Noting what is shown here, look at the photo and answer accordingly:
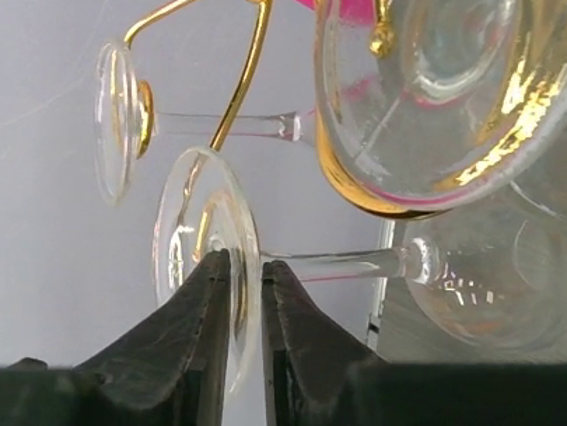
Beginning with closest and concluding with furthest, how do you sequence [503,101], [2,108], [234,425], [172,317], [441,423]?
1. [441,423]
2. [503,101]
3. [172,317]
4. [2,108]
5. [234,425]

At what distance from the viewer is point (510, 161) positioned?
0.257ft

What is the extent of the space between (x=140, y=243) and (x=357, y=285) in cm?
25.1

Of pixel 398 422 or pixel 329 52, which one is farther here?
pixel 329 52

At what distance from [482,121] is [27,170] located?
1.750 ft

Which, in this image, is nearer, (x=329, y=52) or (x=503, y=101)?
(x=503, y=101)

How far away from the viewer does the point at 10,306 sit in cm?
56.3

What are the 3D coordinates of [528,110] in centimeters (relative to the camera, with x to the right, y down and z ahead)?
(3.0, -1.3, 7.6)

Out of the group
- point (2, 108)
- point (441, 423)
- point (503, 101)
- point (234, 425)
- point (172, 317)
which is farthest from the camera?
point (234, 425)

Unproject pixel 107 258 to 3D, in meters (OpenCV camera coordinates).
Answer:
(-0.177, 0.045, 0.596)

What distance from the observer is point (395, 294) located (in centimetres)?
63.8

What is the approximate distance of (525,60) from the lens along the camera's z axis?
7.5cm

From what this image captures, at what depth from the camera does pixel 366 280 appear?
2.269ft

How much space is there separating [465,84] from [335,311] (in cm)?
64.9

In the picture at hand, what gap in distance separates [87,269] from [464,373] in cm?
59.3

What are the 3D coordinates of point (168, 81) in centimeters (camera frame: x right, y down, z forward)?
(-11.3, -12.8, 58.8)

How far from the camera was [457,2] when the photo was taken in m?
0.083

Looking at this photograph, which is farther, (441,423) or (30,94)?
(30,94)

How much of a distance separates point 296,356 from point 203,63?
1.797 feet

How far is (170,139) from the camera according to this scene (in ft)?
1.972

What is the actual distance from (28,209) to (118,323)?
5.86 inches

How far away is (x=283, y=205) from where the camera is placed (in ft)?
2.189

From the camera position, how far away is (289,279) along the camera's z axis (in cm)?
12.6
